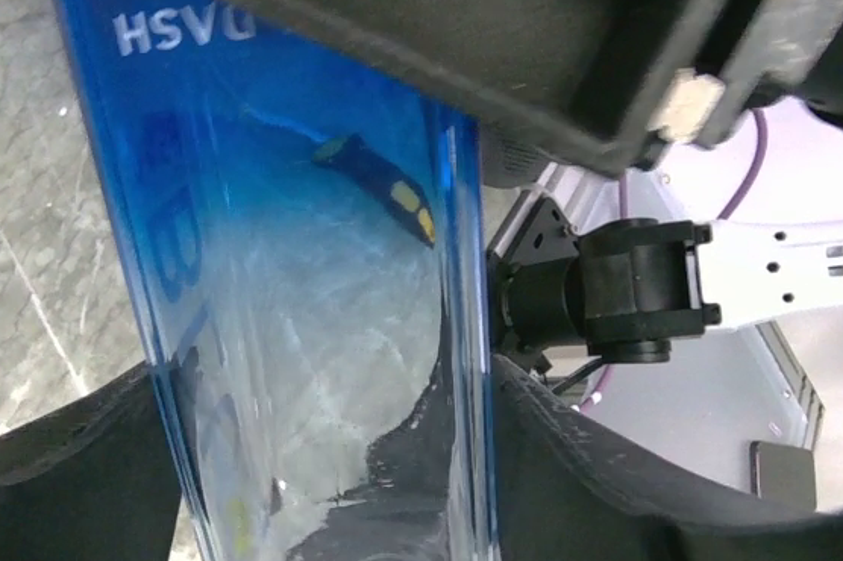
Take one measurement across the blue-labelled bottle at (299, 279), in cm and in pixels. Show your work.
True size ≈ 5.8 cm
Edges: (138, 319), (480, 235)
Size in pixels = √((480 - 138)² + (319 - 235)²) = 352 px
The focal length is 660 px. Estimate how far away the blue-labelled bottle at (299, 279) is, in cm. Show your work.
Depth = focal length × true size / size in pixels = 660 × 5.8 / 352 = 10.9 cm
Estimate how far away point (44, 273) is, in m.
0.308
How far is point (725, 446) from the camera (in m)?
0.690
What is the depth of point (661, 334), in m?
0.378
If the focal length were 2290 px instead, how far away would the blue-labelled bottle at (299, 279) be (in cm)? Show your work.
Depth = focal length × true size / size in pixels = 2290 × 5.8 / 352 = 37.7 cm
